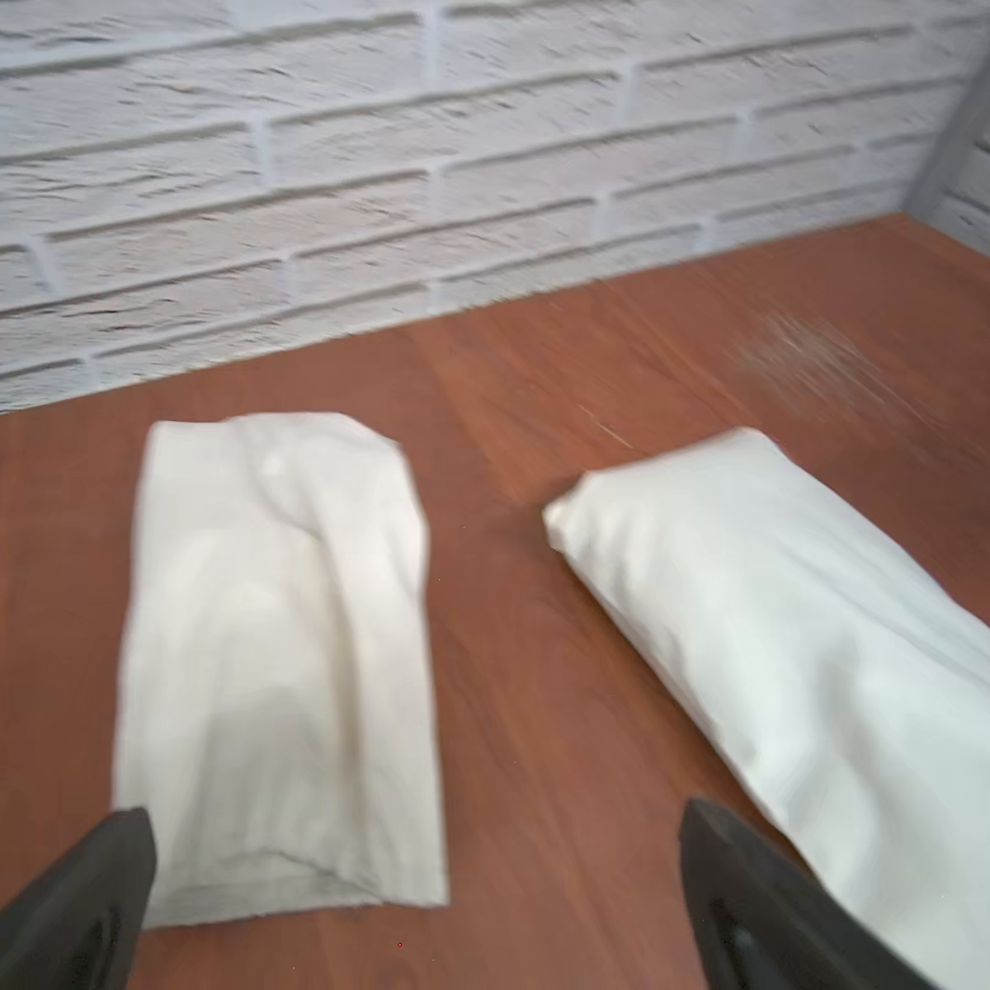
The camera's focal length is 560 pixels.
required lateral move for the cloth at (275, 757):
Left.
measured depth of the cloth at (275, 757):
9.3 in.
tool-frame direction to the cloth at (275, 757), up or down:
Down.
